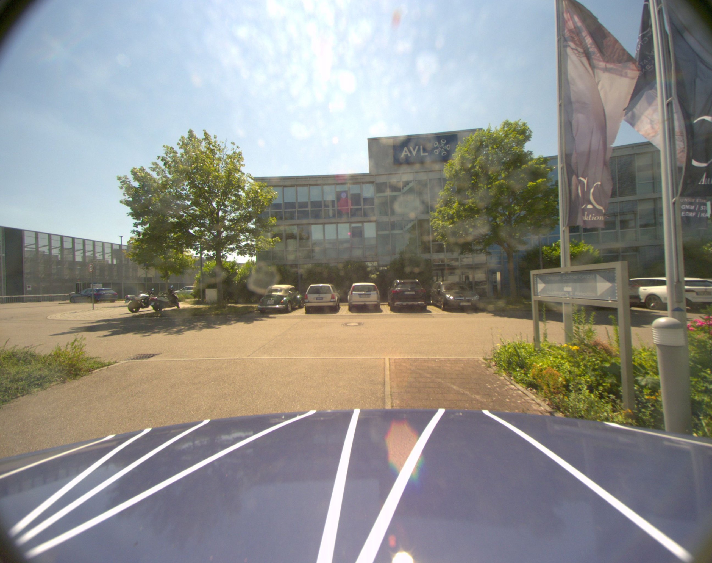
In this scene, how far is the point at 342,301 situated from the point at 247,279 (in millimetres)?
7373

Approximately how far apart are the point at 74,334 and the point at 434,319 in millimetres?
13548

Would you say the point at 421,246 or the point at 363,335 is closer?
the point at 363,335

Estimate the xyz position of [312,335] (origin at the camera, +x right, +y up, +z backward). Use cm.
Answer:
(-149, -169, -829)

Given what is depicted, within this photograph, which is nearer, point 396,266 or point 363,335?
point 363,335

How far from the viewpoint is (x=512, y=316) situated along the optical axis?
1128 centimetres

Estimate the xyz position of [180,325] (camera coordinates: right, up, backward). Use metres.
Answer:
(-7.45, -1.72, -10.55)

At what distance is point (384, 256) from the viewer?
22.7 metres

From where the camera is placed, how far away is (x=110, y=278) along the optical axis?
132 ft

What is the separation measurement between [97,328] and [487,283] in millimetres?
23387

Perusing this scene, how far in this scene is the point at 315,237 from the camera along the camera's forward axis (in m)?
22.9

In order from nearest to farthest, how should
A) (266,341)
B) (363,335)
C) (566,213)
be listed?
(566,213), (266,341), (363,335)

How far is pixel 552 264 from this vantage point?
56.3 ft

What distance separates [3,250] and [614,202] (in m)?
51.8

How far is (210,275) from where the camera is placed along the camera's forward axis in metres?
18.4

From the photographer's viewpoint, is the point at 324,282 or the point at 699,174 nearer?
the point at 699,174

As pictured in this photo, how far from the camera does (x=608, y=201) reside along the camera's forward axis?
410cm

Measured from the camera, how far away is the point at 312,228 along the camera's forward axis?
2288 cm

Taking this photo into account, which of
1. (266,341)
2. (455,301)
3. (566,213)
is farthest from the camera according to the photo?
(455,301)

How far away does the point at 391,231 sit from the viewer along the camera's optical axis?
22833mm

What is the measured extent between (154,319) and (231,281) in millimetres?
7000

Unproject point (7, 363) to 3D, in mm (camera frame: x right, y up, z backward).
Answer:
(-5949, -1338, -4252)

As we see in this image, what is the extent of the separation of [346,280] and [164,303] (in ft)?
36.3
